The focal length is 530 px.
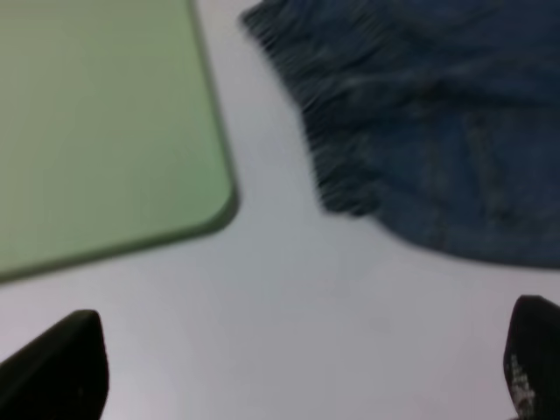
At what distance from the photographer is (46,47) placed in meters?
0.48

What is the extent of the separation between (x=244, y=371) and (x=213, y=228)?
107 mm

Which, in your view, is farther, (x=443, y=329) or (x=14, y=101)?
(x=14, y=101)

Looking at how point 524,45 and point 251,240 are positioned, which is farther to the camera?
point 524,45

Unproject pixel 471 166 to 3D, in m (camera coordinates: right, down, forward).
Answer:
(0.151, -0.034, 0.427)

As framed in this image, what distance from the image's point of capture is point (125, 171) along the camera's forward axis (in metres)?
0.42

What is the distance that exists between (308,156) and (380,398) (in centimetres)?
19.2

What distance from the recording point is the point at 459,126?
44.4 cm

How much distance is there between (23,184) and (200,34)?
0.21 m

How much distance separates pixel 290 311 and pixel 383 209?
4.28 inches

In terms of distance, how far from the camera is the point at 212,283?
0.37 metres

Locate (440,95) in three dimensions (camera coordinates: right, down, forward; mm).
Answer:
(133, -95, 449)

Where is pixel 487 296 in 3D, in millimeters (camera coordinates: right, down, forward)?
(142, 60, 371)

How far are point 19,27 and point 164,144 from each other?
197 mm

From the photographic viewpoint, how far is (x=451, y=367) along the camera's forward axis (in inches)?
13.61

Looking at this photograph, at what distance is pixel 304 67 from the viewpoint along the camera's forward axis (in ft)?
1.54

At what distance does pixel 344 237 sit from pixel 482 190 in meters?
0.12

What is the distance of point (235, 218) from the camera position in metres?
0.40

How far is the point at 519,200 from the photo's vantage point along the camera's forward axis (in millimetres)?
412

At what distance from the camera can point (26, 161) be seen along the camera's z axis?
0.42 metres

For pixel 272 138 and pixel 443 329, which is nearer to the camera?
pixel 443 329
